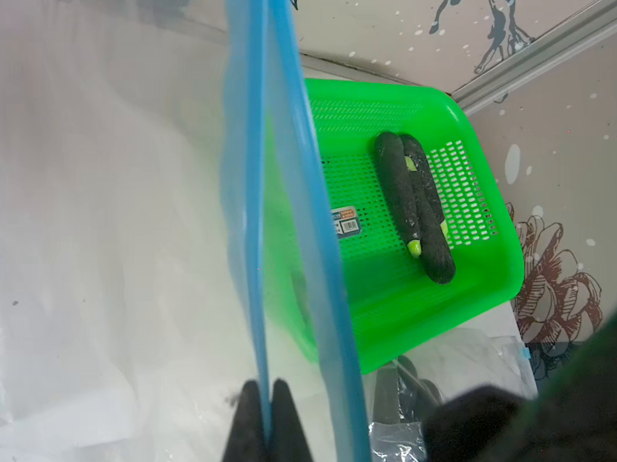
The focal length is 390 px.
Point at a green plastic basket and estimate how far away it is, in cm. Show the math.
Pixel: (405, 309)
Edges: (398, 85), (445, 331)
Apparent span = √((445 − 398)² + (331 − 85)²) = 250 px
True span ≈ 26.8 cm
Depth = focal length × true span ÷ apparent span = 390 × 26.8 ÷ 250 = 41.8 cm
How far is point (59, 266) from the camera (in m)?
0.325
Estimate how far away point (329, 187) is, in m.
0.500
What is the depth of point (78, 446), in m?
0.290
